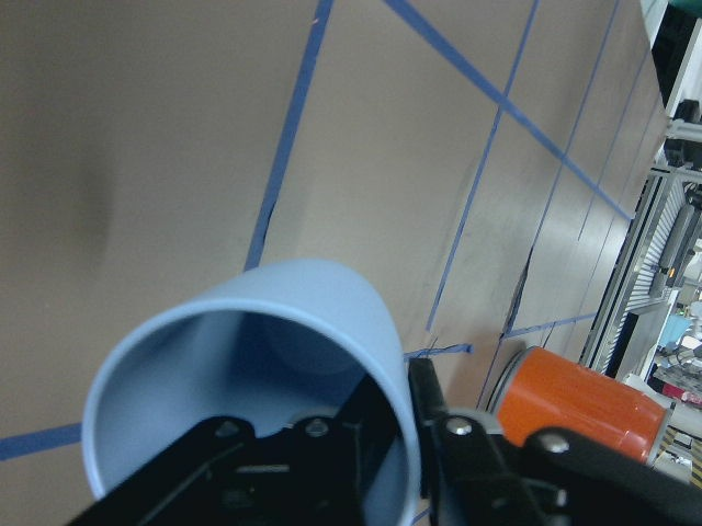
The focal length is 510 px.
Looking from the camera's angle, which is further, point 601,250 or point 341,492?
point 601,250

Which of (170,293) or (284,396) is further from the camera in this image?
(170,293)

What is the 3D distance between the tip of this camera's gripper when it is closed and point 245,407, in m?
0.061

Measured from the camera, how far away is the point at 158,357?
153 millimetres

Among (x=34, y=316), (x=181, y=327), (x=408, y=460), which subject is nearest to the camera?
(x=408, y=460)

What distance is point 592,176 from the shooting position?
2.558 ft

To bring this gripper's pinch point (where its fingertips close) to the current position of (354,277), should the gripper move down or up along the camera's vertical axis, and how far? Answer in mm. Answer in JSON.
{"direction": "up", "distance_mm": 32}

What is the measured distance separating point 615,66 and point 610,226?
41.0 centimetres

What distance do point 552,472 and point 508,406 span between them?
2.130ft

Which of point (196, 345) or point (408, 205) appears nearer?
point (196, 345)

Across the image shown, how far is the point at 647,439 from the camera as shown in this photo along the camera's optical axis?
616 millimetres

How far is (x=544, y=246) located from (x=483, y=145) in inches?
11.90

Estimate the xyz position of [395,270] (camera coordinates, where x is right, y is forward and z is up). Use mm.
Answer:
(27, 394, -7)

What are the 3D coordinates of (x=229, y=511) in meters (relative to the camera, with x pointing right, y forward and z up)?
(-0.023, 0.091, -0.044)

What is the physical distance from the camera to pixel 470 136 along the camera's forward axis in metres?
0.420

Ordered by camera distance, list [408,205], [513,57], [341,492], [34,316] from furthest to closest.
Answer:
[513,57] > [408,205] > [34,316] > [341,492]

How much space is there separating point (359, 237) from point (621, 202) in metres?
0.882

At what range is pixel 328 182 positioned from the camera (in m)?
0.297

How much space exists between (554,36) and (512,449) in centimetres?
48.4

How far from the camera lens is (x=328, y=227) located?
1.021 feet

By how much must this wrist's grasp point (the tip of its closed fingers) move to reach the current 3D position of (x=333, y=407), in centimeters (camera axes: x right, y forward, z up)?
(-2.1, 4.0, -1.8)

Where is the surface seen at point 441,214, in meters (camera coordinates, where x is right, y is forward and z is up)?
(0.068, 0.425, 0.039)

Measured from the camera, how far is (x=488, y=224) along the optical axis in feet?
1.683

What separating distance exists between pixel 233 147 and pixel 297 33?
0.063m

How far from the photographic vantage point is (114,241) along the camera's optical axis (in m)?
0.205

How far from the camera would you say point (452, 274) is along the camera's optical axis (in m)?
0.482

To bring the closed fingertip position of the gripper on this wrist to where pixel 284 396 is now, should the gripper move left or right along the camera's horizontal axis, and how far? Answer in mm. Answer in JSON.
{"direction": "left", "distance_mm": 41}
